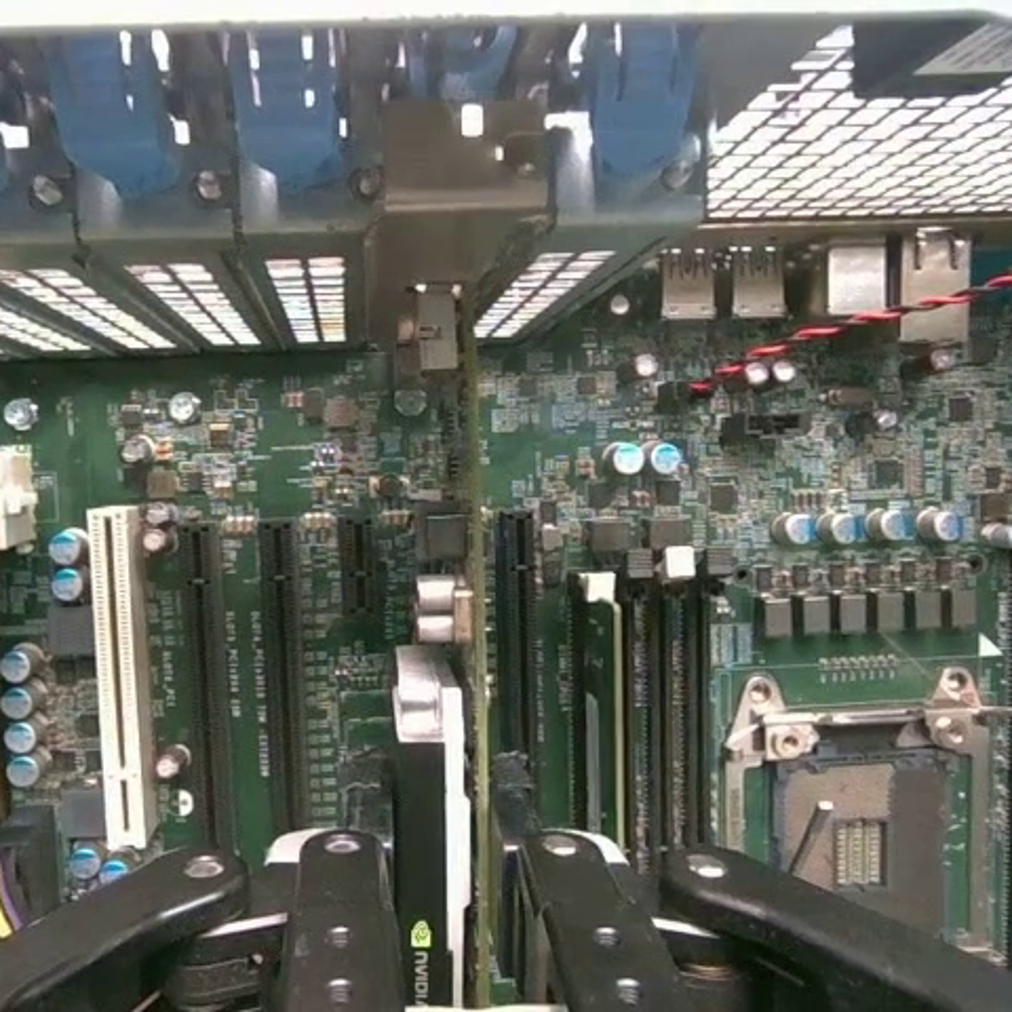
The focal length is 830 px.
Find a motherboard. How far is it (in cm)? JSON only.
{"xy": [753, 538], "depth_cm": 22.3}
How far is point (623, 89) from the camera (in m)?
0.09
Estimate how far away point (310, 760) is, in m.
0.22
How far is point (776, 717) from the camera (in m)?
0.22
